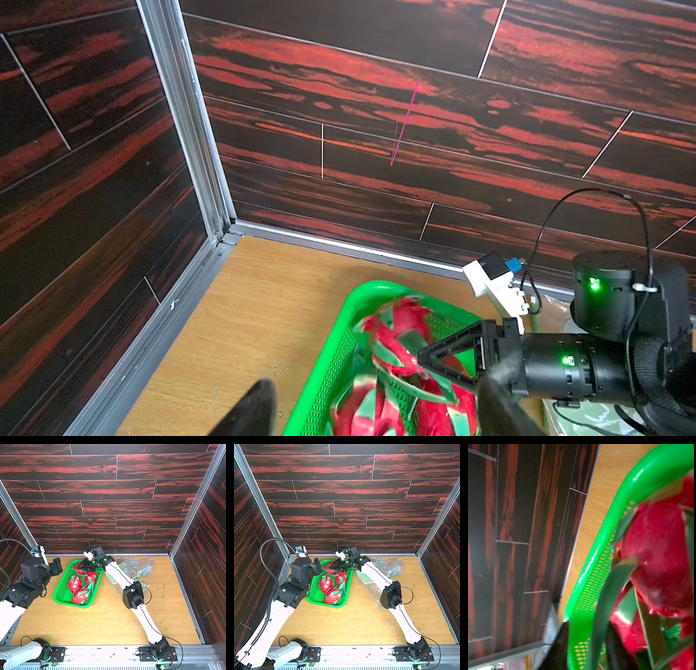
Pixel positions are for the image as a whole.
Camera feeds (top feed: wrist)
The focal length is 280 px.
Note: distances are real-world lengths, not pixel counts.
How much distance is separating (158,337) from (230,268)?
0.157 meters

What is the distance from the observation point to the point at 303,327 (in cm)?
50.9

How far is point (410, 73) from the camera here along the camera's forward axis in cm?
39.9

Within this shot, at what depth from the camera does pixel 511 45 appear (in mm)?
354

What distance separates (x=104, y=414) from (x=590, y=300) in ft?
2.024

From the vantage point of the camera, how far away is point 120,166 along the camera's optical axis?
0.435m

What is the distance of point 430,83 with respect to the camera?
15.84 inches

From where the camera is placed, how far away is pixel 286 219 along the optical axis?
65.0 cm

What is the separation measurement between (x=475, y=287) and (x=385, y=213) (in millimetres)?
294

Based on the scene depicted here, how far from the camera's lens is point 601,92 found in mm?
364

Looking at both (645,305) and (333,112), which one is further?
(333,112)

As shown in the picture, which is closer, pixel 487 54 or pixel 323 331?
pixel 487 54

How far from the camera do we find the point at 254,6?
15.41 inches

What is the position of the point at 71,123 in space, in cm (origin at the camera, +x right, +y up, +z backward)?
(-32.5, 10.4, -36.6)

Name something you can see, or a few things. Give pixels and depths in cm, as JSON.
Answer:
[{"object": "corner post", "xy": [200, 172], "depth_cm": 57.8}]

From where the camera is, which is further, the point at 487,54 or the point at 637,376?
the point at 487,54

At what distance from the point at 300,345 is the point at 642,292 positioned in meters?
0.446

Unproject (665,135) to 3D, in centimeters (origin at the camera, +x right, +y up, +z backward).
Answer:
(45.9, 11.1, -38.1)
